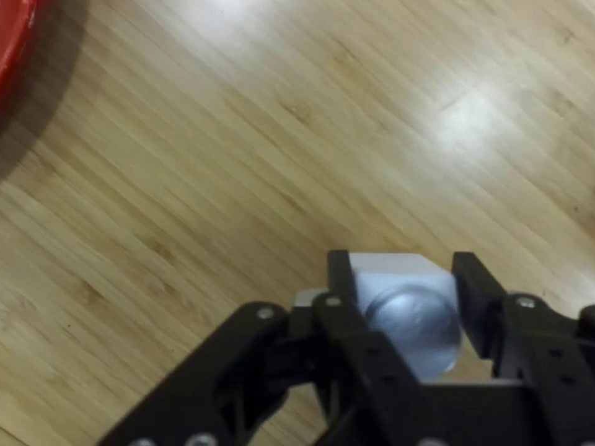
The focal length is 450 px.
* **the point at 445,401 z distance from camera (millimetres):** 89
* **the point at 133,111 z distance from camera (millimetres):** 208
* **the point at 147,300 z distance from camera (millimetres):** 213
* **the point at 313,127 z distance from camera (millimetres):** 204
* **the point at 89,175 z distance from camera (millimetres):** 210
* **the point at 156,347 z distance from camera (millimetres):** 214
